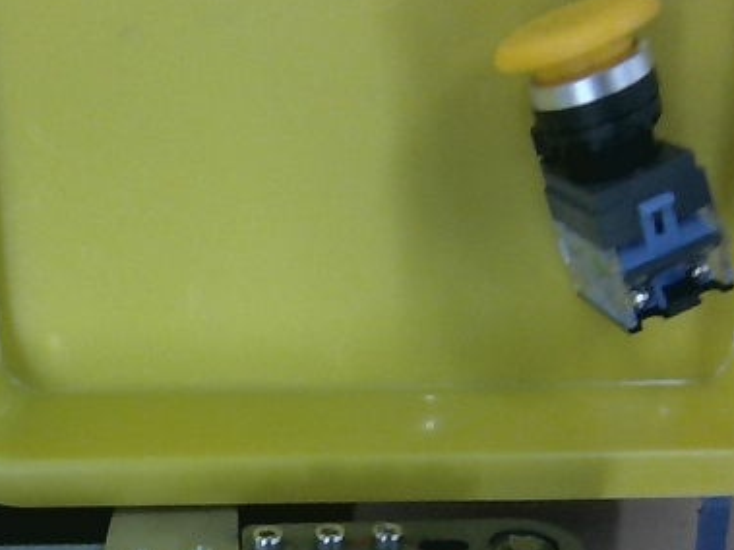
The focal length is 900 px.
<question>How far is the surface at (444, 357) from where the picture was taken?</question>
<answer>0.264 metres</answer>
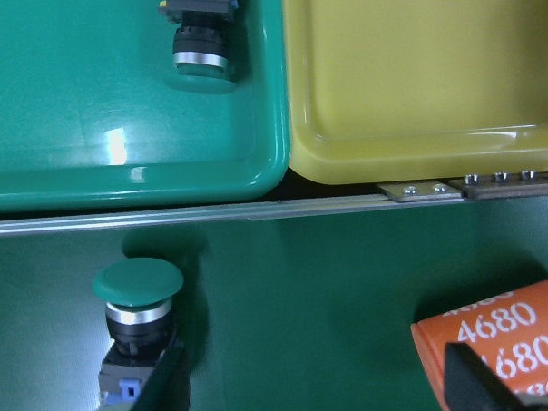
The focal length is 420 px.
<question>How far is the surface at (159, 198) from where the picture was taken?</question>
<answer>0.239 metres</answer>
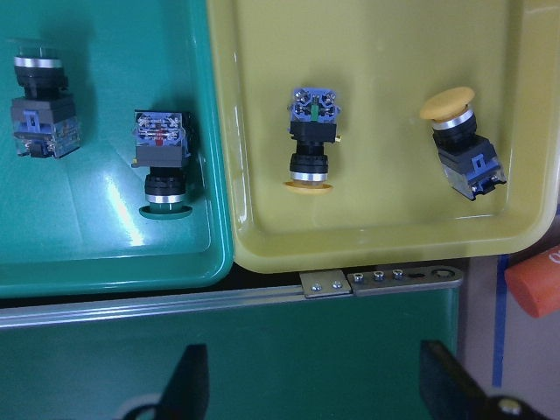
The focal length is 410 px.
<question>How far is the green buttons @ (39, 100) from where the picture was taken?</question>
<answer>0.266 metres</answer>
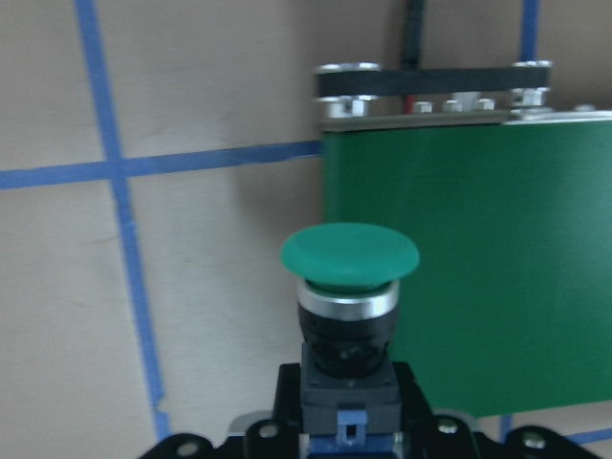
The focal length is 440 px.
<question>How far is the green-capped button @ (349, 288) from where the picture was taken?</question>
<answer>0.134 metres</answer>
